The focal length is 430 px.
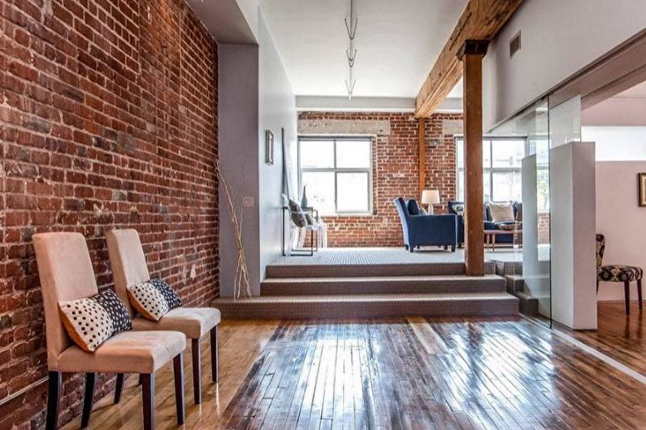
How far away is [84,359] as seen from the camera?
204 centimetres

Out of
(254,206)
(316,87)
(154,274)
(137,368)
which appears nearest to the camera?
(137,368)

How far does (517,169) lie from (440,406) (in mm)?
3801

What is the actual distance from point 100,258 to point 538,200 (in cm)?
436

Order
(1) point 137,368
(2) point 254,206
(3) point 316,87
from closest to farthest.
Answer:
(1) point 137,368
(2) point 254,206
(3) point 316,87

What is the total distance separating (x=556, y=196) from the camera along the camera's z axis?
14.8ft

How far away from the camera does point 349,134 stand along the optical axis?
32.0ft

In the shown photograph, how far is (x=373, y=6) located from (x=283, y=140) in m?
2.77

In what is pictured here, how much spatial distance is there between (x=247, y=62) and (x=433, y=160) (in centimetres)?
574

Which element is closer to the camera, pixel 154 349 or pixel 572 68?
pixel 154 349

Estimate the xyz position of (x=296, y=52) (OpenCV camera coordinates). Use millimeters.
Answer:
(-390, -2437, 6508)

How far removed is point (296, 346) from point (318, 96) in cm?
643

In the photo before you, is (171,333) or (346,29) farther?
(346,29)

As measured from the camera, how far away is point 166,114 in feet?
12.3

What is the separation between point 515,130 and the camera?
5.34m

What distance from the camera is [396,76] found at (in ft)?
25.2

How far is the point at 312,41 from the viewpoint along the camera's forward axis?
19.9 ft

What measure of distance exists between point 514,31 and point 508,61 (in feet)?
1.10

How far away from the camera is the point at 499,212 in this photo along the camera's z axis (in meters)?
8.60

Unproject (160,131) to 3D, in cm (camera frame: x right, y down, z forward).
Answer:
(-135, -70, 361)

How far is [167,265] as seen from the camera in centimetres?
375

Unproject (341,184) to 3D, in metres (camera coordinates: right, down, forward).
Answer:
(0.43, -0.69, 9.89)

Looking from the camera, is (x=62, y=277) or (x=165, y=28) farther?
(x=165, y=28)
